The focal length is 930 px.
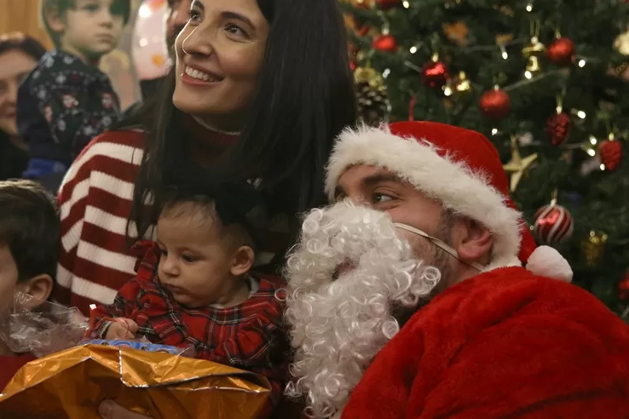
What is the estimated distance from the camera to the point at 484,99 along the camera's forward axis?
10.4 ft

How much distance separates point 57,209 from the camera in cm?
202

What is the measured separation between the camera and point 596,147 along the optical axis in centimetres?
332

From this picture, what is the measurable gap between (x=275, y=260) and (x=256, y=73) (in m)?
0.38

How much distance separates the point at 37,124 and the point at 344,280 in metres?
1.76

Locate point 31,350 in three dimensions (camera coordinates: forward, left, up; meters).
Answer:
(1.63, 0.51, -0.25)

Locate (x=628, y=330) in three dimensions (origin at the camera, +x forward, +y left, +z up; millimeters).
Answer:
(1429, -474, -183)

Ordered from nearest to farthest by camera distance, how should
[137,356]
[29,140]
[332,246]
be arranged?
[137,356]
[332,246]
[29,140]

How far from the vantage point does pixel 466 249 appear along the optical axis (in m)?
1.64

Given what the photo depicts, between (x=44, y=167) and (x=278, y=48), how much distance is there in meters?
1.35

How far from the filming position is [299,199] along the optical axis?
186 cm

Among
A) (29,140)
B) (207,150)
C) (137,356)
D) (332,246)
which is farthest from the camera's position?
(29,140)

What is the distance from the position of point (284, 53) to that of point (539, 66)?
1671 millimetres

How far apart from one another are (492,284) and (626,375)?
0.77 ft

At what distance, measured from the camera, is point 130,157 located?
76.8 inches

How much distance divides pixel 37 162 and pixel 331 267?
164 cm

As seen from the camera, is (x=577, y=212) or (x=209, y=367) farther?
(x=577, y=212)

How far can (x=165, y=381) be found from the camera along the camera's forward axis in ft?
4.44

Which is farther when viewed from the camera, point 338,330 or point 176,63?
point 176,63

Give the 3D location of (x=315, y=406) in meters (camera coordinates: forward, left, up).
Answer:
(1.55, 0.00, -0.33)

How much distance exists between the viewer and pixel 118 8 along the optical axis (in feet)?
11.2

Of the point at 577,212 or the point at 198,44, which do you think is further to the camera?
the point at 577,212

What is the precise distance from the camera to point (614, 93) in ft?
11.7
